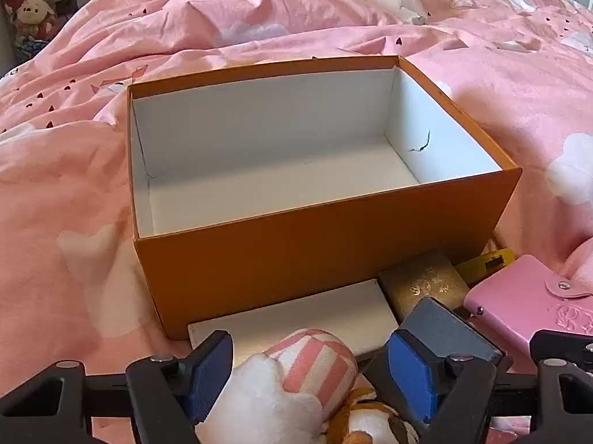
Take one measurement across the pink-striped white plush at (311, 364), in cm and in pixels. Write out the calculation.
Physical size ≈ 5.1 cm
Opposite edges: (281, 341), (348, 392)
Size in the image = √((348 − 281)² + (392 − 341)²) = 84 px
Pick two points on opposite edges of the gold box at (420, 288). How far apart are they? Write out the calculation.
Physical size ≈ 6.1 cm
Opposite edges: (388, 301), (459, 273)
Size in the image = √((459 − 388)² + (301 − 273)²) = 76 px
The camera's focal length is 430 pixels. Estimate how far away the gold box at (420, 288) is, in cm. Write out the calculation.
Distance from the camera = focal length × physical size / size in the image = 430 × 6.1 / 76 = 34.5 cm
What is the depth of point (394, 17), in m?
0.734
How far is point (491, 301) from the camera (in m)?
0.288
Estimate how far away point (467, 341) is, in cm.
24.6
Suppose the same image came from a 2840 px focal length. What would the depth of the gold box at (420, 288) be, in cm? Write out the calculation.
Distance from the camera = focal length × physical size / size in the image = 2840 × 6.1 / 76 = 227.9 cm
